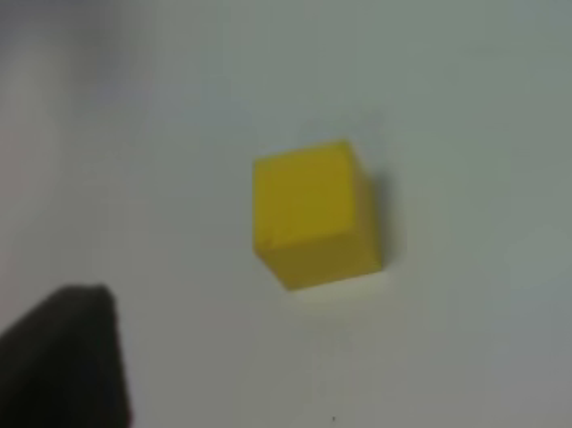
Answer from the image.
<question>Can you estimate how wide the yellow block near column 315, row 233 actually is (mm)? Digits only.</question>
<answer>51</answer>
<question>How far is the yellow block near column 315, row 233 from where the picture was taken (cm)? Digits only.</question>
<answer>37</answer>
